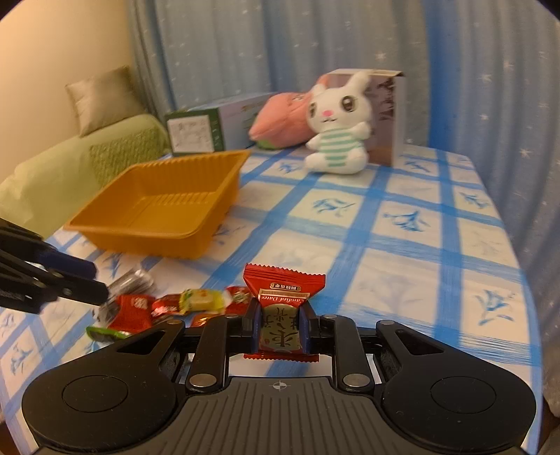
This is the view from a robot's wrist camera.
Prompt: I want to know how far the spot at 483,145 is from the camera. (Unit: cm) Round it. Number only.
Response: 46

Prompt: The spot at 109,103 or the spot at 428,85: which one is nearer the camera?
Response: spot at 428,85

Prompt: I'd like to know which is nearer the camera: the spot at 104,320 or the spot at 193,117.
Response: spot at 104,320

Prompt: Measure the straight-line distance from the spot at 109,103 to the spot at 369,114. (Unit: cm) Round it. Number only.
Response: 146

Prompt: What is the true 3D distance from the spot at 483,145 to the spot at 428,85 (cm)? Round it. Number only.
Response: 20

